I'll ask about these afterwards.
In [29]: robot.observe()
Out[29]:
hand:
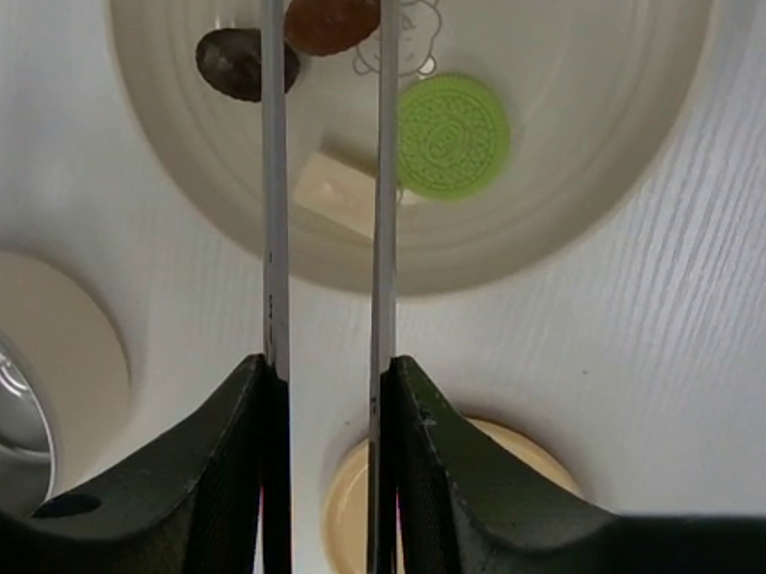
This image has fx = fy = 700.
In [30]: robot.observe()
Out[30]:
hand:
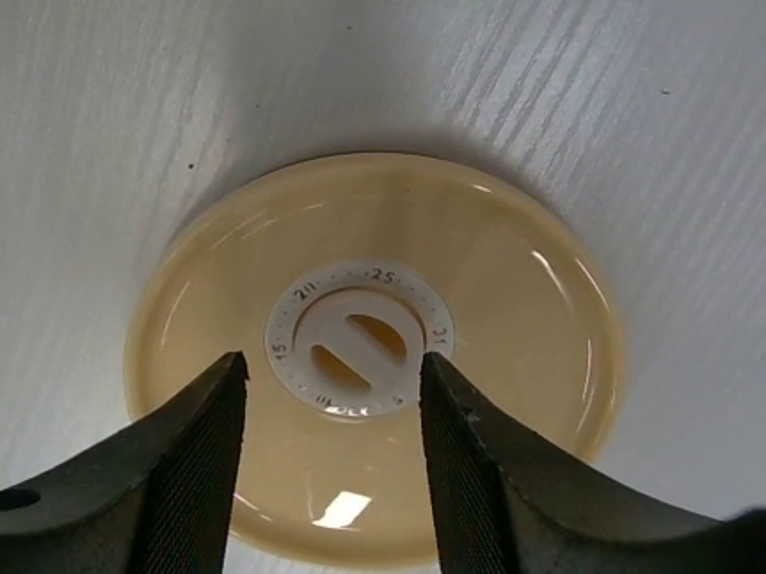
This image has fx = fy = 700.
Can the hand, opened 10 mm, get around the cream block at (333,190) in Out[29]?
no

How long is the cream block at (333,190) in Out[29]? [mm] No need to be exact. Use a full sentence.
The actual length of the cream block at (333,190) in Out[29] is close to 30 mm.

